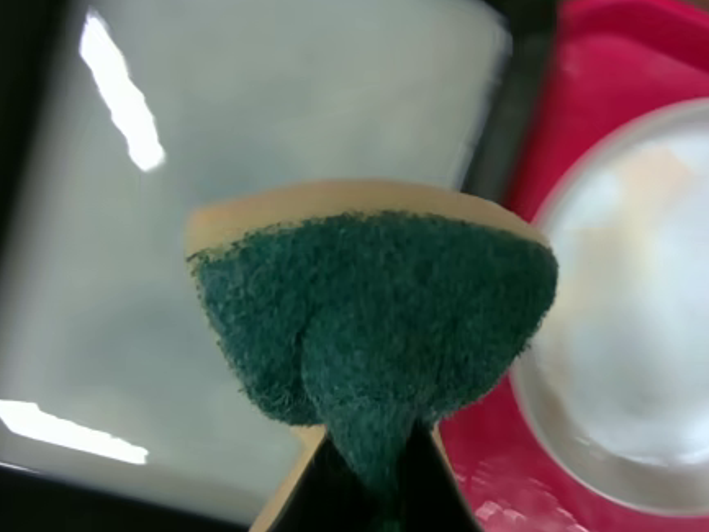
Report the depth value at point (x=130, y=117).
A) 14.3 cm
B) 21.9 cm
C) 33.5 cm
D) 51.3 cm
B

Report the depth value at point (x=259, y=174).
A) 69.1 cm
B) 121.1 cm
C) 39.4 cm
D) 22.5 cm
D

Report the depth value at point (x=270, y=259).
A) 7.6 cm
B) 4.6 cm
A

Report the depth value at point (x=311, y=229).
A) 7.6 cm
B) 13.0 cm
A

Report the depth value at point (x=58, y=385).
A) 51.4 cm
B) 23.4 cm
B

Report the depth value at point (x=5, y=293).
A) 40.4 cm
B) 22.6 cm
B

